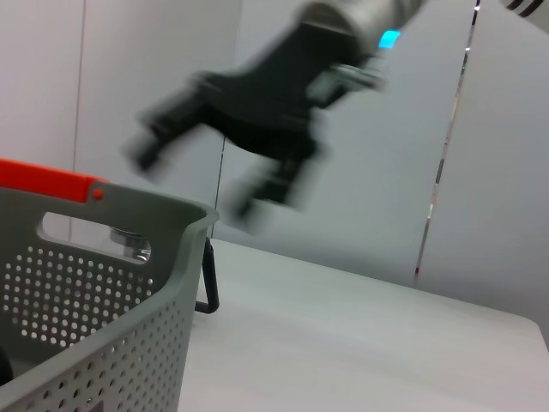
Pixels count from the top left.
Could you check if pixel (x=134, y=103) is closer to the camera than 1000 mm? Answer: yes
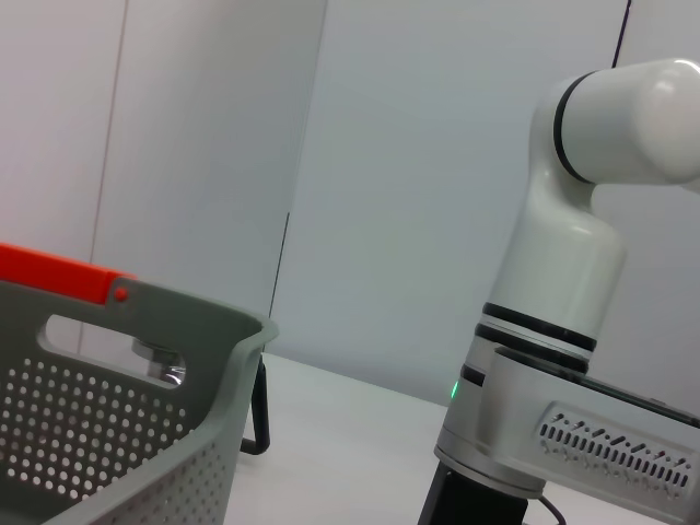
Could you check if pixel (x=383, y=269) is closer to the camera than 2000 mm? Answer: yes
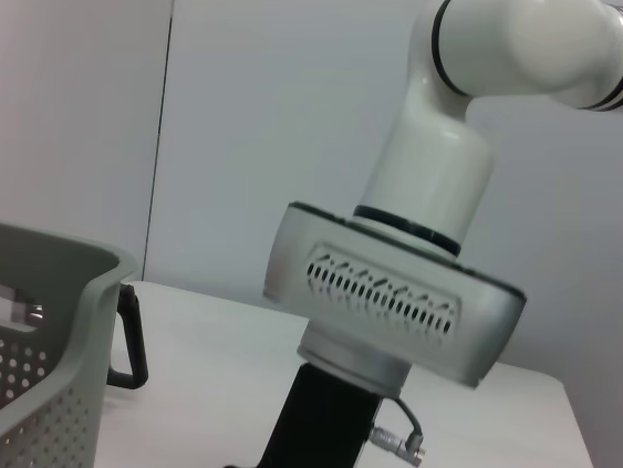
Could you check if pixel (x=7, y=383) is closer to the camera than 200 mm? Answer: no
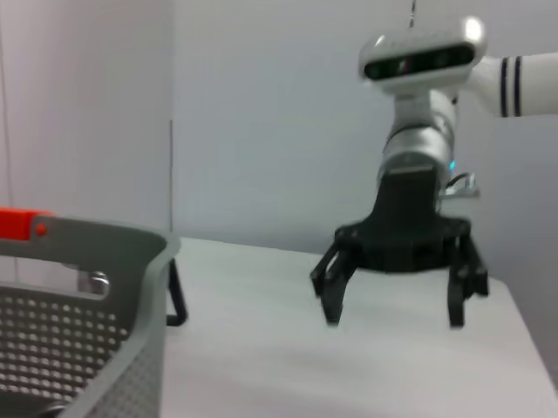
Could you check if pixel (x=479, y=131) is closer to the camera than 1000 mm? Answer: yes
